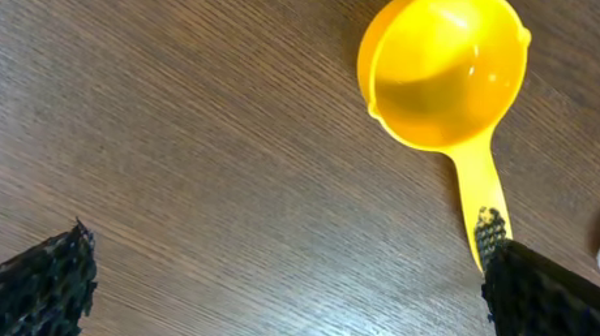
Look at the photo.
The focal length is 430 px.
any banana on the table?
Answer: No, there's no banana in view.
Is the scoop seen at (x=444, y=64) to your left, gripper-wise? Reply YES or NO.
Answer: NO.
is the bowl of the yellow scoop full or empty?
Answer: empty
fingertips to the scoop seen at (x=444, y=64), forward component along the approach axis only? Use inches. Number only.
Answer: 4.3
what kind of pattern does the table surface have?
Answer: wood grain
